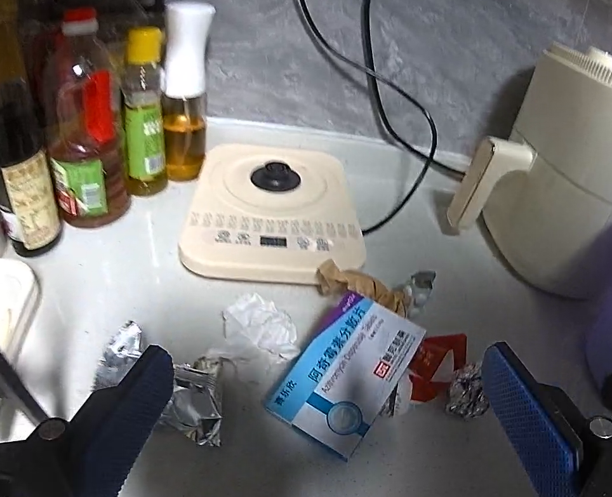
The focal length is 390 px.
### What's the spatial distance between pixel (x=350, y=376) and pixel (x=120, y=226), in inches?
Roughly 11.0 inches in a straight line.

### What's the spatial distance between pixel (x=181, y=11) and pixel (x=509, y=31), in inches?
Roughly 15.6 inches in a straight line.

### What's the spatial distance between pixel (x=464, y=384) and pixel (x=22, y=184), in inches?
Roughly 15.5 inches in a straight line.

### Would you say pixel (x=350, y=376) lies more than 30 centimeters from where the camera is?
no

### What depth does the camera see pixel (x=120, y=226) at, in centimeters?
The depth is 37.5 centimeters.

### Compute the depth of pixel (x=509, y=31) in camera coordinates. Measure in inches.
Estimated at 15.6 inches.

